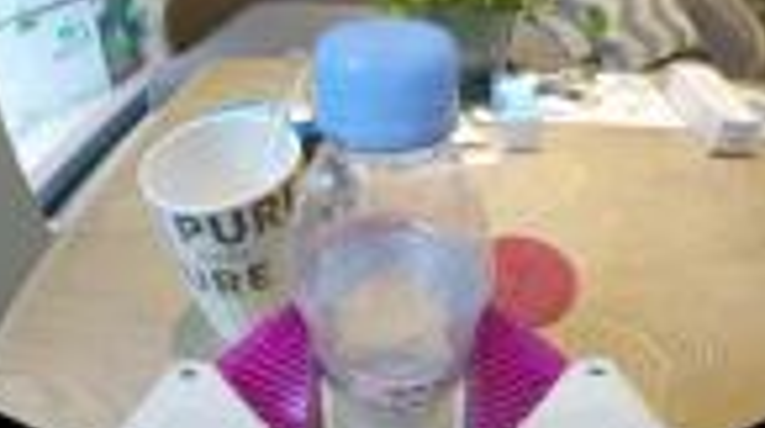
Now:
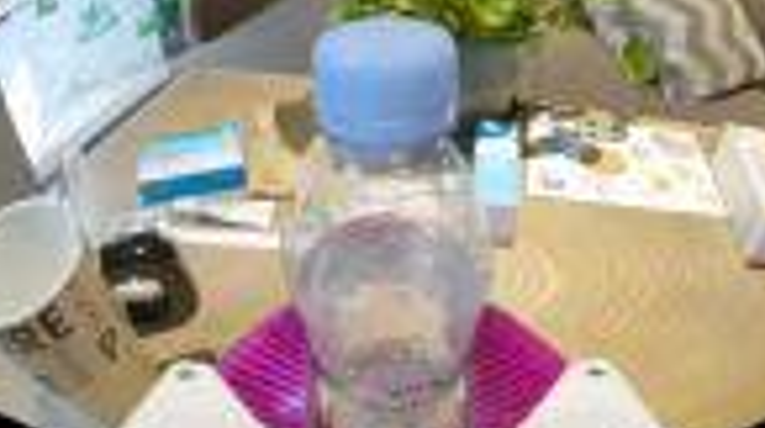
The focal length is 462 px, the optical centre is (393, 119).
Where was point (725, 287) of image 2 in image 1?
[698, 168]
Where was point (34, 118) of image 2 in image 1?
[14, 140]
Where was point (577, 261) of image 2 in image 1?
[590, 158]
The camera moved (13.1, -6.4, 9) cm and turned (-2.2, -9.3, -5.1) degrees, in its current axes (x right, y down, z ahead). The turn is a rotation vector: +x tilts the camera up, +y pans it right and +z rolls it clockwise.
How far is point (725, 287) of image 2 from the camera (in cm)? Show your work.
In image 1: (698, 168)
Lens distortion: too large to triangulate
Estimated depth ≈ 28.1 cm
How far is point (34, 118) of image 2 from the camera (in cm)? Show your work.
In image 1: (14, 140)
Lens distortion: too large to triangulate
Estimated depth ≈ 88.5 cm
